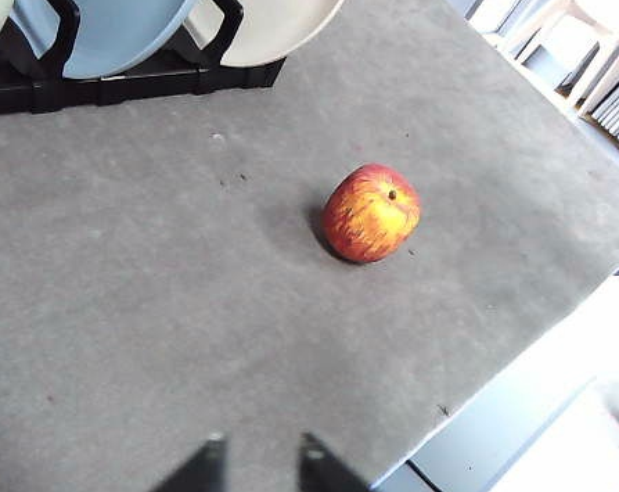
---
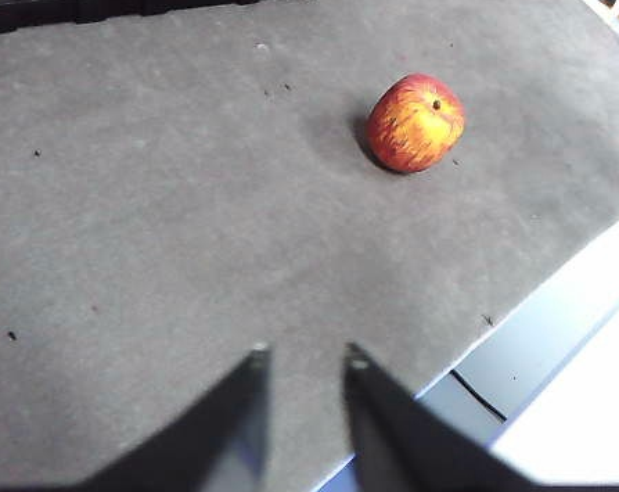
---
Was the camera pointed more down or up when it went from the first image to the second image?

down

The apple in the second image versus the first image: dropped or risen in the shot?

risen

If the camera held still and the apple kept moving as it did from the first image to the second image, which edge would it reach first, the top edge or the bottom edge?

the top edge

